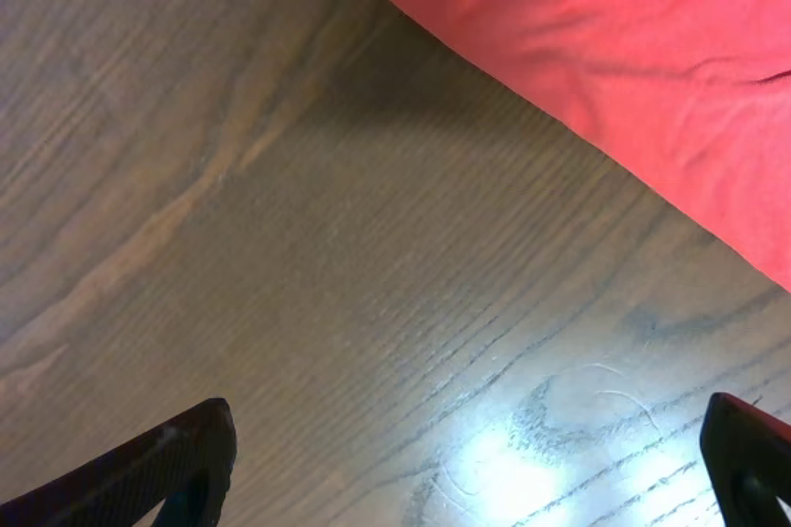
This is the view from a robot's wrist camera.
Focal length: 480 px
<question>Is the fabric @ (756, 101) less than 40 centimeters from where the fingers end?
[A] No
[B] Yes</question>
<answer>[B]</answer>
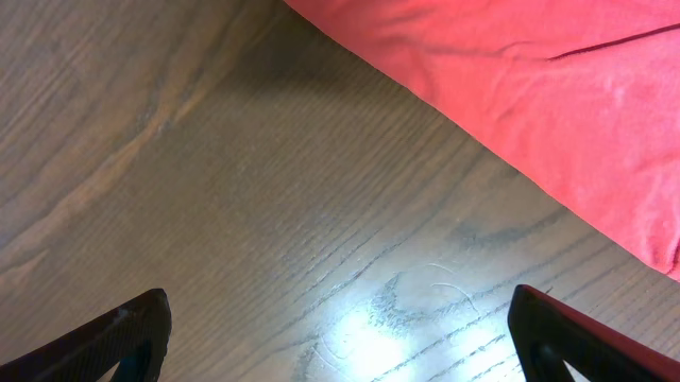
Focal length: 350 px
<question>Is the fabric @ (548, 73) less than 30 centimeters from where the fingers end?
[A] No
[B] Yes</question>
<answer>[B]</answer>
